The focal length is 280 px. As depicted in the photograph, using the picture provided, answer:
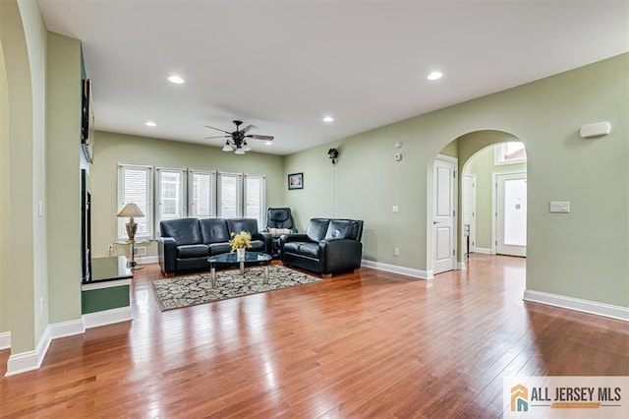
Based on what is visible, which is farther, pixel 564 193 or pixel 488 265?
pixel 488 265

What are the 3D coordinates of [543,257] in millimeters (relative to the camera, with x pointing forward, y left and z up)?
(3475, -2793, -583)

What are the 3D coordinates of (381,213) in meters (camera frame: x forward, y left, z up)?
(5.47, -1.30, -0.09)

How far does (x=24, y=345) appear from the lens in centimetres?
206

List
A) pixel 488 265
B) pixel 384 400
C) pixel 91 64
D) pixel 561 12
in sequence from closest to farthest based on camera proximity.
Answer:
pixel 384 400 → pixel 561 12 → pixel 91 64 → pixel 488 265

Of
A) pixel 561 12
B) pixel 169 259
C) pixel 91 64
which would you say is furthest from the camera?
pixel 169 259

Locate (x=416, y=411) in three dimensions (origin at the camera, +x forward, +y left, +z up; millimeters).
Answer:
(1652, -591, -1174)

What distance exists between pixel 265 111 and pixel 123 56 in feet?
6.68

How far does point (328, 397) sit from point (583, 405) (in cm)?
155

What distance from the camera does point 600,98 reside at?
121 inches

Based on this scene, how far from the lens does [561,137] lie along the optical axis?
3.32 meters

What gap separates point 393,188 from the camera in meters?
5.24

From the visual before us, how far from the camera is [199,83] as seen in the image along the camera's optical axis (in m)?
3.54

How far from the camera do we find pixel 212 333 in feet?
8.74

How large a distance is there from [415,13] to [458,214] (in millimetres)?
4247

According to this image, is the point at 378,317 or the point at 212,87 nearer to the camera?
the point at 378,317

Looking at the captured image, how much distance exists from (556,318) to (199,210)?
263 inches

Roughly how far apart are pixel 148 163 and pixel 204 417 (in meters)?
5.95

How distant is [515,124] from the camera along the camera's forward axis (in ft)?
12.1

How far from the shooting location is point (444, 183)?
5270mm

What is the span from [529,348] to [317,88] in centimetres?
352

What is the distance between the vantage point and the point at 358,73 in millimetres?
3285
